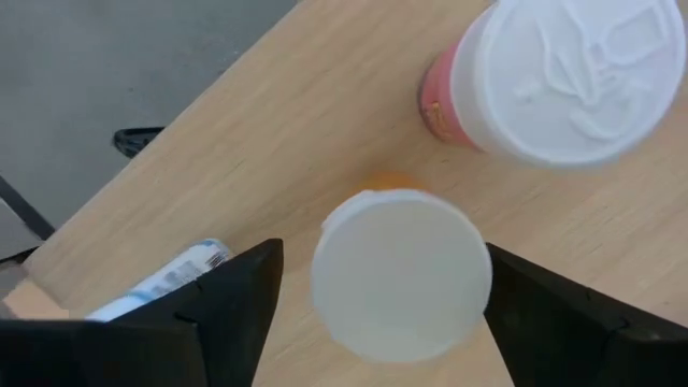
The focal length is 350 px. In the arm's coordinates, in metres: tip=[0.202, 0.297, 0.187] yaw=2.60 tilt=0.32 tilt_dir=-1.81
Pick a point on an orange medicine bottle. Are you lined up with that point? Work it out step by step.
Orange medicine bottle: pixel (398, 274)
Going straight down, the gripper lands at: (379, 257)
Error right in the image ≈ 0.004 m
Error up in the image ≈ 0.003 m
Image right, in the arm's axes = (cos(yaw), sin(yaw)) = (cos(2.60), sin(2.60)) = (-0.857, 0.516)
Image up, in the arm's axes = (-sin(yaw), cos(yaw)) = (-0.516, -0.857)
Move = error right × image right + error up × image up = 0.004 × (-0.857, 0.516) + 0.003 × (-0.516, -0.857) = (-0.005, -0.001) m
Target = tip + move = (0.202, 0.297) + (-0.005, -0.001) = (0.197, 0.296) m
Distance to move = √((-0.005)² + (-0.001)²) = 0.005 m
Lined up (within 0.02 m)? 0.005 < 0.02, so yes
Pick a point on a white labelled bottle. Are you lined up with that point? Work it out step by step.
White labelled bottle: pixel (161, 281)
Going straight down, the gripper lands at: (379, 257)
Error right in the image ≈ -0.069 m
Error up in the image ≈ -0.008 m
Image right, in the arm's axes = (cos(yaw), sin(yaw)) = (cos(2.60), sin(2.60)) = (-0.857, 0.516)
Image up, in the arm's axes = (-sin(yaw), cos(yaw)) = (-0.516, -0.857)
Move = error right × image right + error up × image up = -0.069 × (-0.857, 0.516) + (-0.008) × (-0.516, -0.857) = (0.063, -0.029) m
Target = tip + move = (0.202, 0.297) + (0.063, -0.029) = (0.265, 0.268) m
Distance to move = √(0.063² + (-0.029)²) = 0.069 m
Lined up (within 0.02 m)? 0.069 ≥ 0.02, so no
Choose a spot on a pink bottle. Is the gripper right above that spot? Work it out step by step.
Pink bottle: pixel (560, 74)
Going straight down, the gripper lands at: (379, 257)
Error right in the image ≈ 0.034 m
Error up in the image ≈ 0.044 m
Image right, in the arm's axes = (cos(yaw), sin(yaw)) = (cos(2.60), sin(2.60)) = (-0.857, 0.516)
Image up, in the arm's axes = (-sin(yaw), cos(yaw)) = (-0.516, -0.857)
Move = error right × image right + error up × image up = 0.034 × (-0.857, 0.516) + 0.044 × (-0.516, -0.857) = (-0.052, -0.020) m
Target = tip + move = (0.202, 0.297) + (-0.052, -0.020) = (0.150, 0.277) m
Distance to move = √((-0.052)² + (-0.020)²) = 0.056 m
Lined up (within 0.02 m)? 0.056 ≥ 0.02, so no
